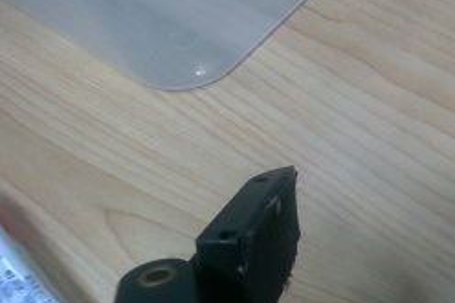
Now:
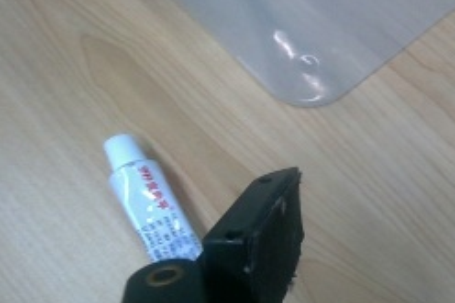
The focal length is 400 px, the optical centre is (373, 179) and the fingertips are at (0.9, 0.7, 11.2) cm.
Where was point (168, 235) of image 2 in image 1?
out of view
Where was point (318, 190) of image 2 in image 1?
[218, 184]
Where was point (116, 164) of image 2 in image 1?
out of view
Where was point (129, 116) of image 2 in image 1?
out of view
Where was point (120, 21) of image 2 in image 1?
out of view
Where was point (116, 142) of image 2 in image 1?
out of view
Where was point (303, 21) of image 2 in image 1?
out of view
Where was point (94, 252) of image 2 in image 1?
out of view
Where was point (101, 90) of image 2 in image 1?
out of view
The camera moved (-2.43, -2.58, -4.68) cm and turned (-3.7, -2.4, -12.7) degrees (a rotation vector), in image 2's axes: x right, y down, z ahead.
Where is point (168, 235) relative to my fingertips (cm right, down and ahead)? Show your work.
In image 1: out of view, so can't triangulate
Depth ≈ 16.9 cm
Right of the camera = (x - centre x) · depth / focal length = (168 - 373) · 16.9 / 400 = -8.7 cm
Down from the camera = (y - centre y) · depth / focal length = (235 - 179) · 16.9 / 400 = 2.4 cm
From the fingertips = (right, down, depth) - fingertips = (-8.7, 2.4, 16.9) - (0.9, 0.7, 11.2) = (-9.6, 1.7, 5.7) cm
If I closed now, would that point be between the fingertips? no
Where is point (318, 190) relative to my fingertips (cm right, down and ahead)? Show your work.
In image 1: (218, 184)
Lens distortion: small
Corrected for the turn = (218, 184) rotated by (3.7, 2.4, 12.7) degrees = (242, 126)
Disparity in x = 242 - 318 = -76 px
Pixels from centre = 242 - 373 = -131 px
Depth = (focal length · move right - pixels from centre · move ahead) / disparity = (400 · (-2.43) - (-131) · (-4.68)) / (-76) = (-972 - 613.08) / (-76) = -1585.08 / (-76) = 20.9 cm
Right of the camera = (x - centre x) · depth / focal length = (318 - 373) · 20.9 / 400 = -2.9 cm
Down from the camera = (y - centre y) · depth / focal length = (190 - 179) · 20.9 / 400 = 0.6 cm
From the fingertips = (right, down, depth) - fingertips = (-2.9, 0.6, 20.9) - (0.9, 0.7, 11.2) = (-3.8, -0.1, 9.7) cm
If I closed now, would that point be between the fingertips? no
